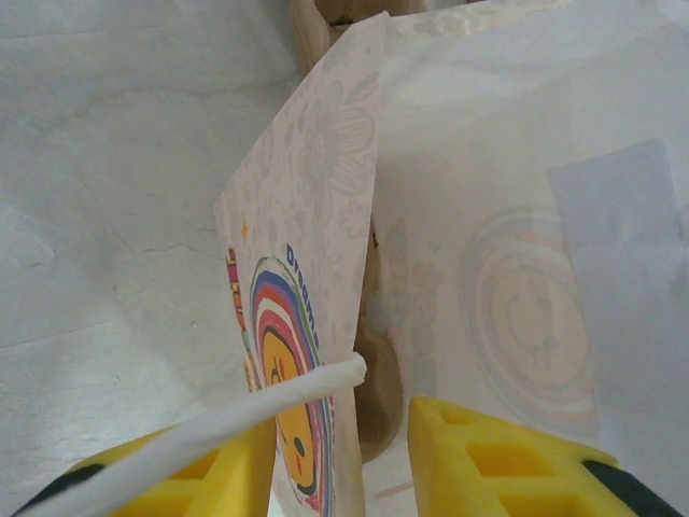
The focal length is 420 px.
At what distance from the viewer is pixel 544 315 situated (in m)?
0.207

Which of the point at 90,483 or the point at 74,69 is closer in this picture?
the point at 90,483

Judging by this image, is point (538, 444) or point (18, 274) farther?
point (18, 274)

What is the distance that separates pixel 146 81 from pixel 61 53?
0.181 feet

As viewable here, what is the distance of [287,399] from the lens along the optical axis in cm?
8.2

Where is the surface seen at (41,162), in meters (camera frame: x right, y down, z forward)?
(-0.201, -0.066, 0.283)

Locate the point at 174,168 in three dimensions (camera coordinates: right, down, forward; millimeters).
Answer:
(-123, -69, 317)

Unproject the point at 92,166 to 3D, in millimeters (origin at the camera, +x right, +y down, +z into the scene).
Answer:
(-173, -66, 295)

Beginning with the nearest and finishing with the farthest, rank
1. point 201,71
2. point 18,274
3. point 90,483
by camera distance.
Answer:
1. point 90,483
2. point 18,274
3. point 201,71

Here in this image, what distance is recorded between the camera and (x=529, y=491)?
0.057 metres

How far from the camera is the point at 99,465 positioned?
6.3 cm

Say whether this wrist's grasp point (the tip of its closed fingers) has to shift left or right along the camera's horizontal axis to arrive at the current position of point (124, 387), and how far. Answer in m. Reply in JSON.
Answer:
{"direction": "left", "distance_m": 0.153}

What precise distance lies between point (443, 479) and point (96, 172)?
12.33 inches

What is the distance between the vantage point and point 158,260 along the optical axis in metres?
0.310

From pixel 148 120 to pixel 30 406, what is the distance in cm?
21.2

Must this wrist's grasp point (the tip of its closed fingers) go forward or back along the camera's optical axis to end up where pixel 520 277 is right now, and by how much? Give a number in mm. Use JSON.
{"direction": "forward", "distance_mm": 123}

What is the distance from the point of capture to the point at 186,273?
31.7 centimetres

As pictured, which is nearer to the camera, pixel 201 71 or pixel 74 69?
pixel 74 69

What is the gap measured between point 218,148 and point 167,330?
144mm

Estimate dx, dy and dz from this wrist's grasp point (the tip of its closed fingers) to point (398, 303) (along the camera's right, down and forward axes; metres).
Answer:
(0.044, -0.003, 0.224)

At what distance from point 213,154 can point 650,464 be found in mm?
319

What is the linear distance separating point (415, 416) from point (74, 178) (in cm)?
30.0

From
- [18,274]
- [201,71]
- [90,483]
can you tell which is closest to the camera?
[90,483]

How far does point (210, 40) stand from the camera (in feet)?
1.083

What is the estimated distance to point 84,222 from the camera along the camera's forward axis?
29.2cm

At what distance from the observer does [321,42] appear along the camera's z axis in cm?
31.3

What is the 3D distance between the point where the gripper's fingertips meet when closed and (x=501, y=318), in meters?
0.164
